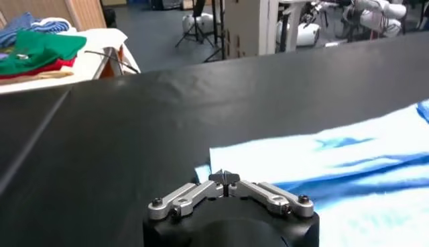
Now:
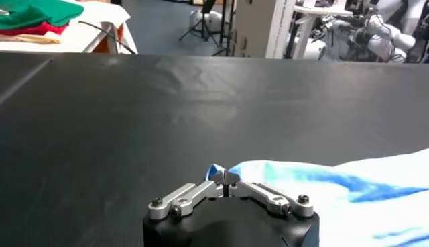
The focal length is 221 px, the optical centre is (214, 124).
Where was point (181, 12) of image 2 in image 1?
[173, 19]
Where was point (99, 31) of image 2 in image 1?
[103, 56]
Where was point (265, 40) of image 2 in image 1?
[256, 35]
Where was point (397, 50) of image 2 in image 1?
[389, 20]
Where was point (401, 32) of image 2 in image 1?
[390, 3]
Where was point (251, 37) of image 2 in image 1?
[243, 35]
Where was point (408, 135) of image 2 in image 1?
[383, 106]
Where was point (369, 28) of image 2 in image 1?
[357, 5]
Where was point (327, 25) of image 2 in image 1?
[316, 8]
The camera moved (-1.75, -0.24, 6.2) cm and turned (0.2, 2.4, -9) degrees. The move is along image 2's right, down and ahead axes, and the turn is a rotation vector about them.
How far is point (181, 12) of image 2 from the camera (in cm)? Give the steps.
Match in image 1: (173, 19)
Lens distortion: small
With the camera's turn undone = (173, 19) rotated by (-0.2, -2.4, 9) degrees = (180, 13)
Shift in x = 180 - 181 = -1 px, too small to triangulate
Depth: about 447.8 cm
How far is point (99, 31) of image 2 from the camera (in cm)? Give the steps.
Match in image 1: (103, 56)
Lens distortion: small
With the camera's turn undone = (103, 56) rotated by (-0.2, -2.4, 9) degrees = (104, 38)
Shift in y = 38 - 31 = 7 px, too small to triangulate
Depth: about 67.4 cm
